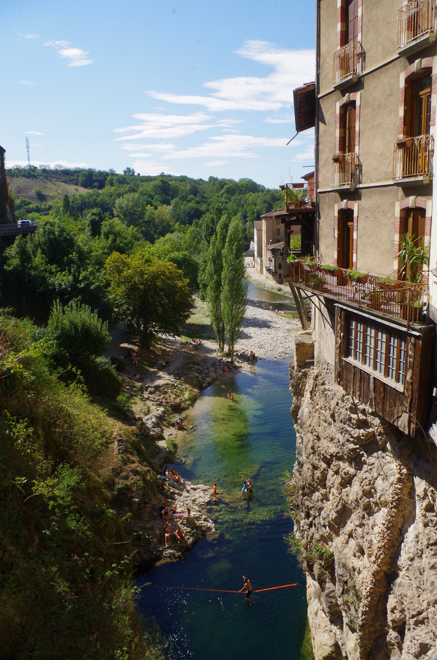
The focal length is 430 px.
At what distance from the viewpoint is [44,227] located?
1411 inches

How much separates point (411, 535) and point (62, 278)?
29095mm

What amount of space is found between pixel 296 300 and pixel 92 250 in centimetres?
3326

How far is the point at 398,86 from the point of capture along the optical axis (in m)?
10.4

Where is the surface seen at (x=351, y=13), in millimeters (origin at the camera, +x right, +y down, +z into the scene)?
(3897, -9252, 12719)

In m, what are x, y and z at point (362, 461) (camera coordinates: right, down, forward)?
(3.68, 3.35, 11.10)

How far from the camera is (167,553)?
18.0m

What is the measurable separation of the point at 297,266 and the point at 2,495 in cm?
1169

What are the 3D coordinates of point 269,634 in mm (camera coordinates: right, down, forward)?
(1750, 10489, 15000)

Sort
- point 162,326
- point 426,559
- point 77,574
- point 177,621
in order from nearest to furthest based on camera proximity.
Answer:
point 426,559, point 77,574, point 177,621, point 162,326

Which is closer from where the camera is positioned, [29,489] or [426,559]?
[426,559]

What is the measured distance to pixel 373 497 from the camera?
1020 centimetres

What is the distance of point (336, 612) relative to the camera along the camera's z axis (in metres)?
12.2

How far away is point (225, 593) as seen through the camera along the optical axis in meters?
16.4

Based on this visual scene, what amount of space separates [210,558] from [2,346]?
11798 millimetres

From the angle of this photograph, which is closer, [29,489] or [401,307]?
[401,307]

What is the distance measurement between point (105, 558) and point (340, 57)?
667 inches

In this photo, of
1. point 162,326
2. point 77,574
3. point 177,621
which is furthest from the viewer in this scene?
point 162,326

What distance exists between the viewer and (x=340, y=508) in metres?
11.9

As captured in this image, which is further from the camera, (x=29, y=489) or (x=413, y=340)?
(x=29, y=489)

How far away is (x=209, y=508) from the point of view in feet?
67.9

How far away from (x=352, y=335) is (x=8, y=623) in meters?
11.0

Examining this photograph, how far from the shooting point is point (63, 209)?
75250 mm
